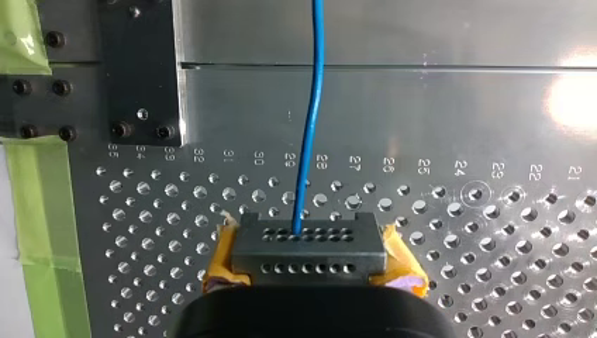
(1) How far does the spot at (51, 240) lie from the point of view of this shot? In meters, please. Digits only.
Solution: 0.310
(2) Could you estimate how far the spot at (54, 54) is from the camera? In meters, please. Digits only.
Solution: 0.272
(3) Find the distance between the spot at (152, 152) and the camera. In meters, please. Digits only.
Solution: 0.277
(4) How far off is the spot at (435, 154) from whoever took this picture? In meters, please. Digits only.
Solution: 0.245
(5) Can you measure the spot at (435, 154) to the spot at (478, 241)? In meters, please. Digits only.
Solution: 0.059
(6) Give the depth of the spot at (516, 197) relative to the camera. In meters, please. Digits only.
Solution: 0.243
(7) how far is the spot at (51, 240) from the spot at (152, 152) in real life
In meters, please. Digits only.
Solution: 0.110
